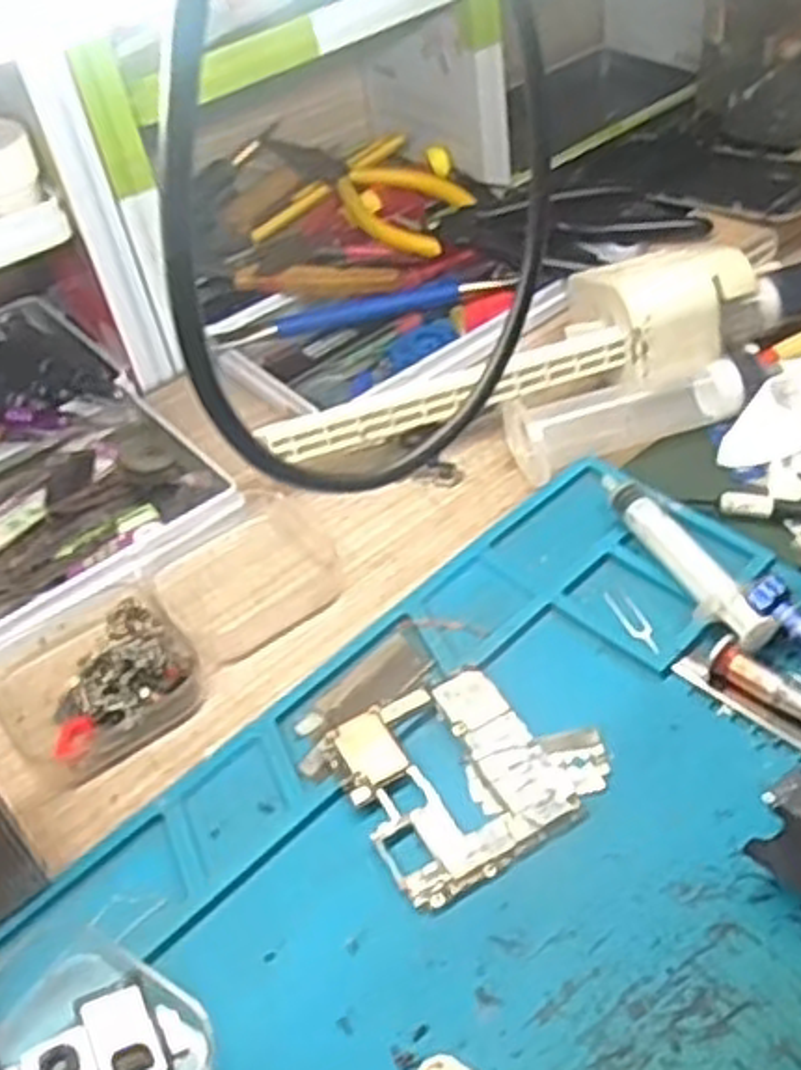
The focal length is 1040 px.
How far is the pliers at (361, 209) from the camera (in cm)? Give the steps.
Edge pixels: (252, 232), (444, 252)
True span parallel to the image plane ≈ 10.1 cm
Span in the image = √((444 - 252)² + (252 - 232)²) = 193 px
Distance from the camera = focal length · true span / span in the image = 1040 · 10.1 / 193 = 54.4 cm
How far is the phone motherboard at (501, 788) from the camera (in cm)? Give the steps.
Edge pixels: (380, 859), (599, 734)
True span parallel to the image plane ≈ 7.7 cm
Span in the image = √((599 - 380)² + (859 - 734)²) = 252 px
Distance from the camera = focal length · true span / span in the image = 1040 · 7.7 / 252 = 31.8 cm
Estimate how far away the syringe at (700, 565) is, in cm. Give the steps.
Edge pixels: (603, 479), (767, 643)
True span parallel to the image plane ≈ 8.2 cm
Span in the image = √((767 - 603)² + (643 - 479)²) = 232 px
Distance from the camera = focal length · true span / span in the image = 1040 · 8.2 / 232 = 36.8 cm
